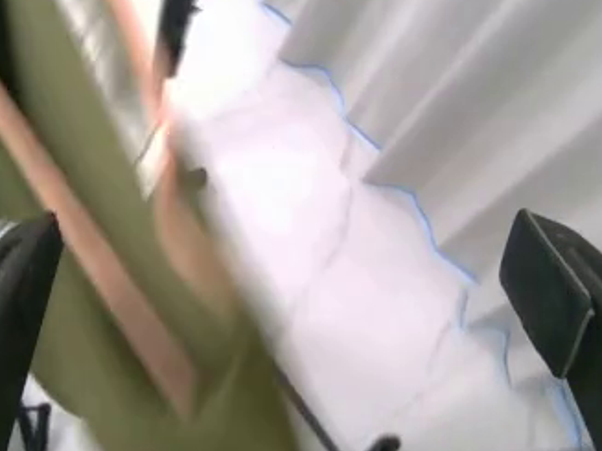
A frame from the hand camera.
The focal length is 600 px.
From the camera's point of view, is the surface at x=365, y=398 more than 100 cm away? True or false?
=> true
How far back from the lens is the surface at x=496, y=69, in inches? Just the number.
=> 47.6
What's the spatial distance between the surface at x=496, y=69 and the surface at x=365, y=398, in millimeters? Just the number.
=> 713
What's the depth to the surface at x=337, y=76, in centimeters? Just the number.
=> 160.4
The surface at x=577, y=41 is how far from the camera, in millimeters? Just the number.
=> 1096
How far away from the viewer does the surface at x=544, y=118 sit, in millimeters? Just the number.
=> 1198
